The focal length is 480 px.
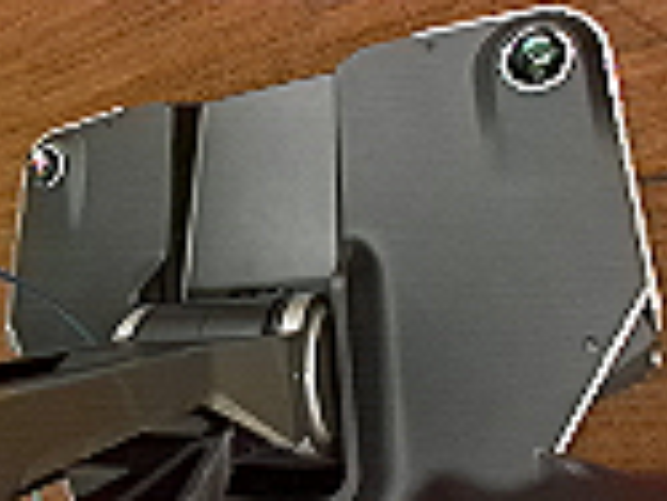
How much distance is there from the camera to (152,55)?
76.1 centimetres

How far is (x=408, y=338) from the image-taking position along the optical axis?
0.394 metres

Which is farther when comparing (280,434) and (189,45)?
(189,45)

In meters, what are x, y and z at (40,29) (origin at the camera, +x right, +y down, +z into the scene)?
(-0.536, -0.406, 0.851)

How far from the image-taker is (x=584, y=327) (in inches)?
14.39

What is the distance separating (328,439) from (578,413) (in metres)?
0.181

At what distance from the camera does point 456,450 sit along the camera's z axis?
0.369 m

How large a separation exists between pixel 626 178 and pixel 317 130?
11.02 inches

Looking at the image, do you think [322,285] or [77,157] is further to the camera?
[77,157]

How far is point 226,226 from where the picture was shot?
51.1cm

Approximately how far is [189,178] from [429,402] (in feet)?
1.127

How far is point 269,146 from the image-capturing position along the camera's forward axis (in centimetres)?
52.1

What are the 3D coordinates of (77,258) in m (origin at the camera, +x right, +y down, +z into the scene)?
(-0.289, 0.009, 0.528)

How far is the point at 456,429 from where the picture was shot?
0.373 meters

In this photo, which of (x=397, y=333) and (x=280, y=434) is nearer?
(x=280, y=434)

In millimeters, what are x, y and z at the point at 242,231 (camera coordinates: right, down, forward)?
(-96, -20, 503)

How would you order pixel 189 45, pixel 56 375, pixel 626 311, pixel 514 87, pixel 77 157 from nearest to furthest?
1. pixel 56 375
2. pixel 626 311
3. pixel 514 87
4. pixel 77 157
5. pixel 189 45

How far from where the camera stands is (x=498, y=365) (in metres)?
0.376

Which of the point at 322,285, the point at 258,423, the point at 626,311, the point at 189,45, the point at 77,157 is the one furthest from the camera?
the point at 189,45

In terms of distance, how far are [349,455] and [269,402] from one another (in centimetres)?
10.1

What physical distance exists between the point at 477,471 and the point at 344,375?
0.120m

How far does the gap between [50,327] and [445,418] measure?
432 millimetres

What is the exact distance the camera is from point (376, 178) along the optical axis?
1.419 ft
